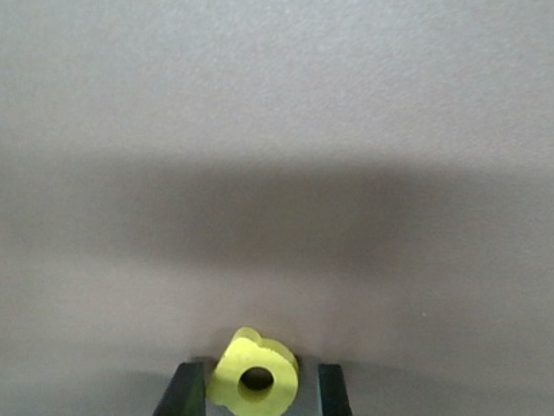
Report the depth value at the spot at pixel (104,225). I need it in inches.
~6.1 in
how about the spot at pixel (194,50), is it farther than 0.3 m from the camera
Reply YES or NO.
NO
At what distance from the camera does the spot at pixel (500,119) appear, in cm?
~14.2 cm
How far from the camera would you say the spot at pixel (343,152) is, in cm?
~14.6 cm
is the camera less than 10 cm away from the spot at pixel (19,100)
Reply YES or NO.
NO
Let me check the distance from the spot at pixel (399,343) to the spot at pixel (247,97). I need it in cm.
~8.5 cm
